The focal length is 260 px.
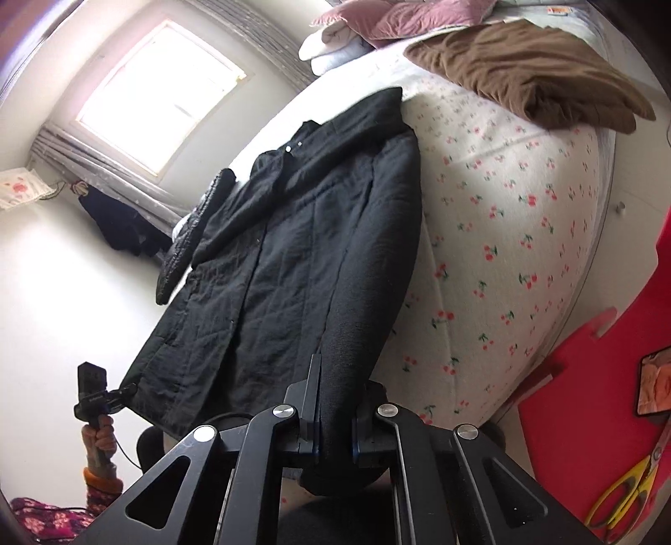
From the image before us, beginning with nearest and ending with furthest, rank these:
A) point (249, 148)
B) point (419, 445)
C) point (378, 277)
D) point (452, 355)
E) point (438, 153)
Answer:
point (419, 445) < point (378, 277) < point (452, 355) < point (438, 153) < point (249, 148)

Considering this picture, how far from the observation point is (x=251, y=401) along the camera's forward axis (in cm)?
25.1

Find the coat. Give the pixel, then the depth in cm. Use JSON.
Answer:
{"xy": [293, 260], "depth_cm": 32.8}

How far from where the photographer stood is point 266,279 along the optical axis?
346 mm

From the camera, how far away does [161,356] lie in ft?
1.37

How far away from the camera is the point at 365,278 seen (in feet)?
0.41

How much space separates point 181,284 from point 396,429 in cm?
86.2

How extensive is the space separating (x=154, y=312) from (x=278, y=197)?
5.550 feet

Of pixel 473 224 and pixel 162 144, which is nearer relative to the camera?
pixel 473 224

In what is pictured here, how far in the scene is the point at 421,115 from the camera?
0.34 meters

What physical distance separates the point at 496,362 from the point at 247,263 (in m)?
0.39

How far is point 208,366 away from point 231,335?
0.07 m

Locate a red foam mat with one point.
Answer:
(599, 398)

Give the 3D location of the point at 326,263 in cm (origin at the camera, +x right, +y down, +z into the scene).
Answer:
(-1.1, -3.3, 28.5)

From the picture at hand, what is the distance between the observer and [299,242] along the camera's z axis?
1.096 feet

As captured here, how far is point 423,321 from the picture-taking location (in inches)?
7.86

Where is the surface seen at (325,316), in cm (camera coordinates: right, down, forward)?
(-1.1, 2.2, 24.4)

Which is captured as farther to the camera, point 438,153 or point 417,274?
point 438,153

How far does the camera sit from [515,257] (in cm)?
16.9

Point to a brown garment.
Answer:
[533, 71]
